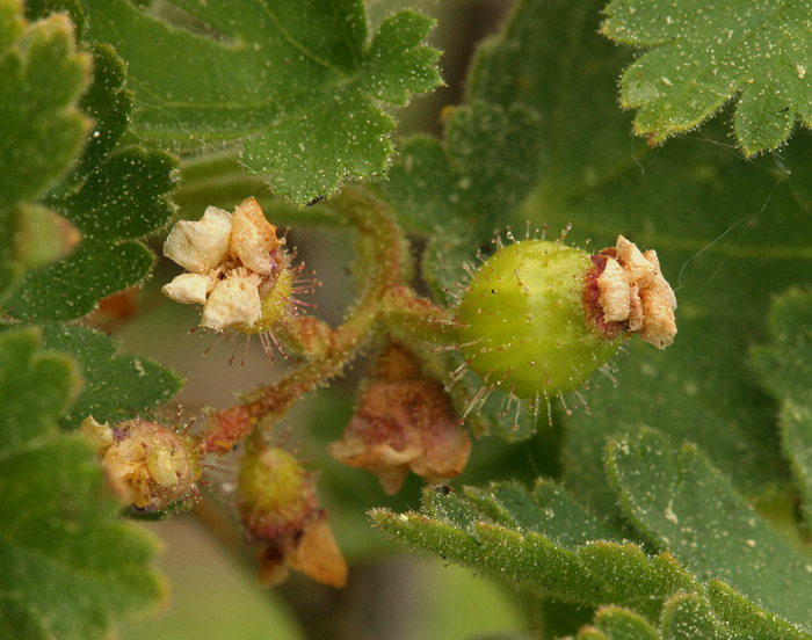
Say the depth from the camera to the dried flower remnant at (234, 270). Approx. 4.6 cm.
